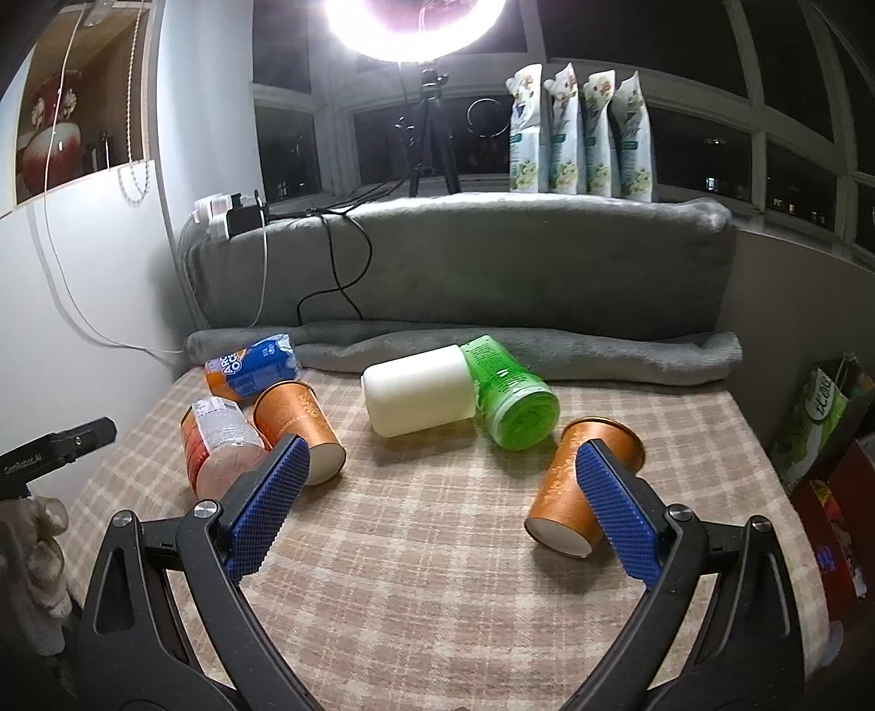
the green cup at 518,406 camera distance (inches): 10.2
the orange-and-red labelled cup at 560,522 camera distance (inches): 6.6
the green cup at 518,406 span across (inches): 2.3
